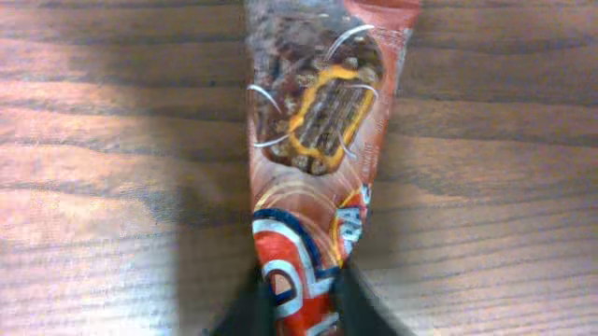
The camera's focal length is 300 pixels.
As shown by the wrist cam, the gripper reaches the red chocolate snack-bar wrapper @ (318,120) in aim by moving up.
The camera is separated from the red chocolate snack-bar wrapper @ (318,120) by 77 mm.
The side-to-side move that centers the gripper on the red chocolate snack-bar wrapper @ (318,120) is 6 mm to the right.
